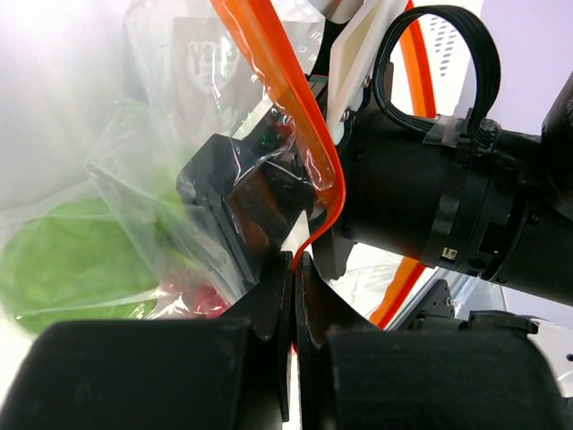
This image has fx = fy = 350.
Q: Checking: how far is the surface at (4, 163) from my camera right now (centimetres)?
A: Looks like 19.7 centimetres.
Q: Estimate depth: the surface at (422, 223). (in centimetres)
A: Depth: 12.2 centimetres.
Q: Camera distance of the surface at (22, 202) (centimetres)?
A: Depth: 20.2 centimetres.
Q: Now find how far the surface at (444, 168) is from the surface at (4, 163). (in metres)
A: I'd say 0.230 metres.
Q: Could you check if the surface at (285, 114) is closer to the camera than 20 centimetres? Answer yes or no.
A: Yes
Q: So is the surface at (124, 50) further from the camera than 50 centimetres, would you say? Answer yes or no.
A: No
